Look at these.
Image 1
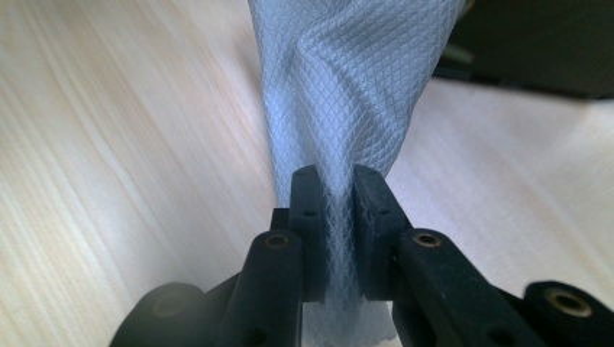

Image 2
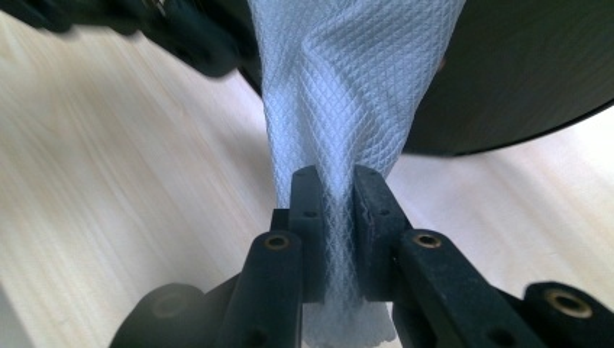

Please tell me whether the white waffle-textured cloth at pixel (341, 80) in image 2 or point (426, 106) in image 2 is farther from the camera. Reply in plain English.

Comparing point (426, 106) in image 2 and the white waffle-textured cloth at pixel (341, 80) in image 2, the more distant object is point (426, 106) in image 2.

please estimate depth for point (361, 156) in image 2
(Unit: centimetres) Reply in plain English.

Seen from the camera, point (361, 156) in image 2 lies at a depth of 9.6 centimeters.

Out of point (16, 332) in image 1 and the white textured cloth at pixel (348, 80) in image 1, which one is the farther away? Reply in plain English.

Depth comparison of point (16, 332) in image 1 and the white textured cloth at pixel (348, 80) in image 1: the farther is point (16, 332) in image 1.

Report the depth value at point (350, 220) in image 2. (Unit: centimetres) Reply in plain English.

Relative to the camera, point (350, 220) in image 2 sits at a depth of 8.4 centimeters.

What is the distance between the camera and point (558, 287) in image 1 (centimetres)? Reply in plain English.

Seen from the camera, point (558, 287) in image 1 lies at a depth of 5.6 centimeters.

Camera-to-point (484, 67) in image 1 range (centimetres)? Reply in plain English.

Point (484, 67) in image 1 lies at roughly 14.1 centimeters from the camera.

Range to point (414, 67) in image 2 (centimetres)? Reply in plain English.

The distance from the camera to point (414, 67) in image 2 comes out to 9.5 centimeters.

